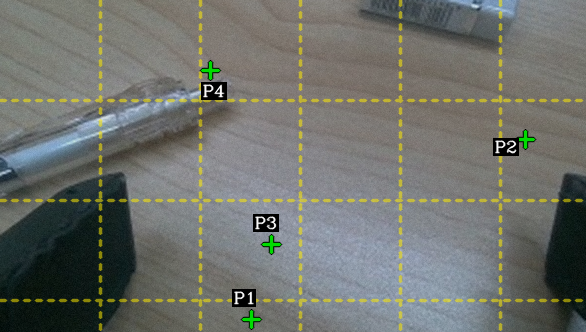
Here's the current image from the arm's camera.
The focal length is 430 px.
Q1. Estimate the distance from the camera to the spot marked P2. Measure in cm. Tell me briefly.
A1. Somewhere near 11.1cm.

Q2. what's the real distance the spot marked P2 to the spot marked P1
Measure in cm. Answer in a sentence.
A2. I'd say 8.3cm.

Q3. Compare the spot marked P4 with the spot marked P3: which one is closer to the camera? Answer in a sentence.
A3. That would be the spot marked P3.

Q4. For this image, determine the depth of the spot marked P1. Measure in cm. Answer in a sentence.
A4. That's 9.4cm.

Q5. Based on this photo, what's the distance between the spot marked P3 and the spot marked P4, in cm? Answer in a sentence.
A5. It comes to 5.4cm.

